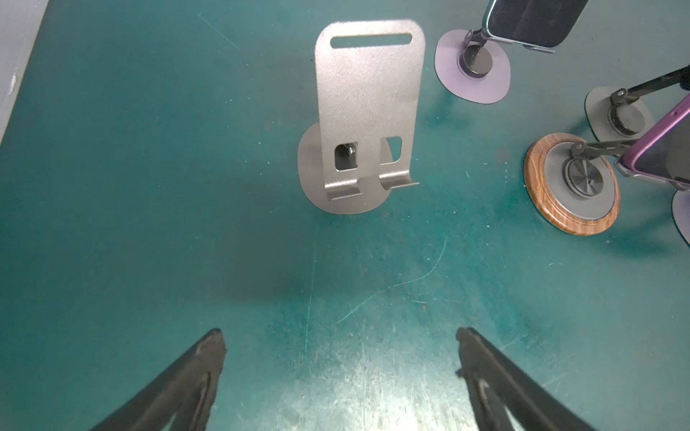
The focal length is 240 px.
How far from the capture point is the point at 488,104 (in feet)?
0.795

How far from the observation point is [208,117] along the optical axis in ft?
0.666

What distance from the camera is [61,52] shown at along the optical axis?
0.660 ft

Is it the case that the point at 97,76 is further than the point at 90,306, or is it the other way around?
the point at 97,76

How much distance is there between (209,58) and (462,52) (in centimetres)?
24.5

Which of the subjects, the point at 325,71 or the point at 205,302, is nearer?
the point at 325,71

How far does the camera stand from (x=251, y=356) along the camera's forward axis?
0.166 metres

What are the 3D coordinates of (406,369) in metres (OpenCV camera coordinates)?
(0.048, 0.109, 0.175)

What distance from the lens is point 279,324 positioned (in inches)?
6.79

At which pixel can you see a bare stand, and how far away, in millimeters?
(367, 93), 129 millimeters

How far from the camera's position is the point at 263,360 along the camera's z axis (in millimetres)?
166

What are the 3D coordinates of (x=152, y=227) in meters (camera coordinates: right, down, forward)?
(-0.138, 0.013, 0.178)

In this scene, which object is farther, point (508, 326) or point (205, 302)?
point (508, 326)

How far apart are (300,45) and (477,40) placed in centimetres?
17.7

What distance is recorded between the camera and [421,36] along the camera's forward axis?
122mm

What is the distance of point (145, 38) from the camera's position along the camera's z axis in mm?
214

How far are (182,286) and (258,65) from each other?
18.4cm

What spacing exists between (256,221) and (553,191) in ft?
0.842
